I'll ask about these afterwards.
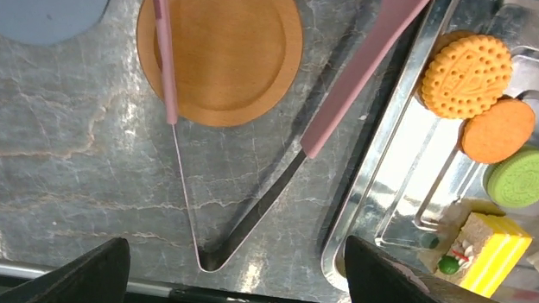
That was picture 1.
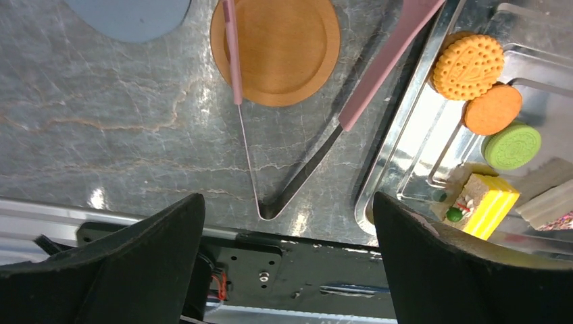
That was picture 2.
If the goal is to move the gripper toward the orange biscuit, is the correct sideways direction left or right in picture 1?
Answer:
right
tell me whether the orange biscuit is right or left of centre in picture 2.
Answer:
right
